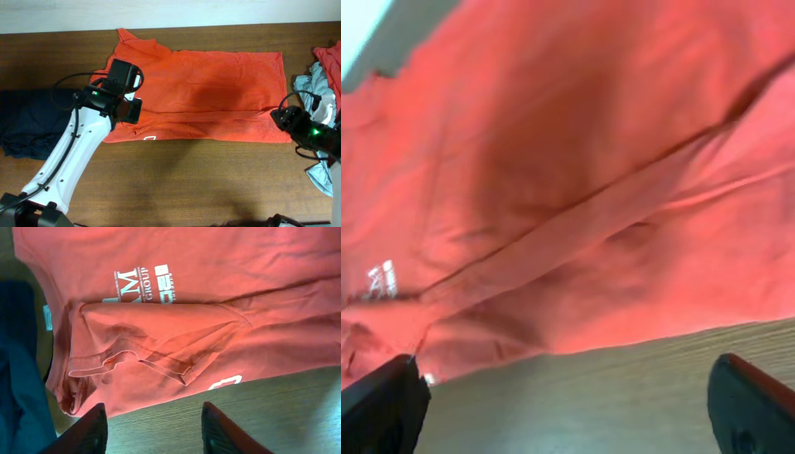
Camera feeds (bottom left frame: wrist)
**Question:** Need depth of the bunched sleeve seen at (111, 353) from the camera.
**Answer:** 22.9 cm

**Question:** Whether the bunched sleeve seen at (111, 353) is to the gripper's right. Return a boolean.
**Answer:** false

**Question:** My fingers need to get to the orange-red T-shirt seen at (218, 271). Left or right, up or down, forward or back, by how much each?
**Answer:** right: 7.4 cm, up: 4.1 cm, forward: 18.0 cm

